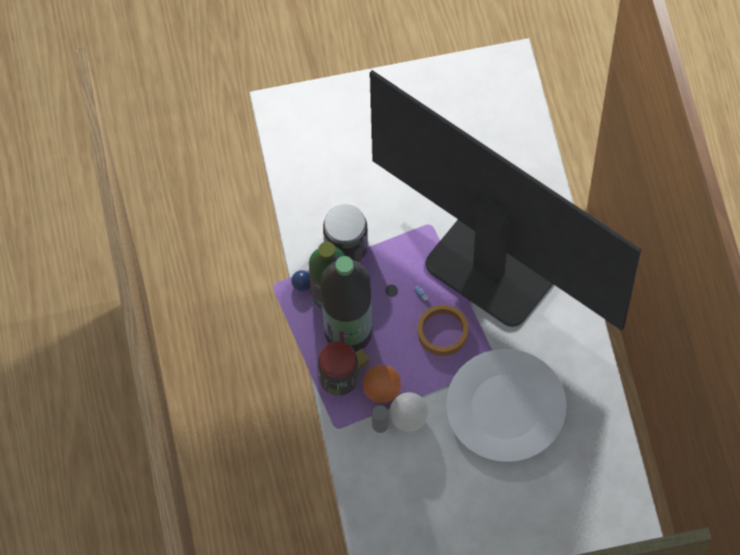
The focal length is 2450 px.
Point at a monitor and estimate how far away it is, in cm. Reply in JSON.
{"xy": [499, 218], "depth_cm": 429.9}
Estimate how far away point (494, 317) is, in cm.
452.5
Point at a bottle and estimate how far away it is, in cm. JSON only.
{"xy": [347, 302], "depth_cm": 428.7}
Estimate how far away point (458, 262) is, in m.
4.562
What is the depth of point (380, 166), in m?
4.534
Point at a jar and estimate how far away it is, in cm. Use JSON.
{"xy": [338, 368], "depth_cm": 438.3}
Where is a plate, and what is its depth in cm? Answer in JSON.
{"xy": [506, 405], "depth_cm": 445.4}
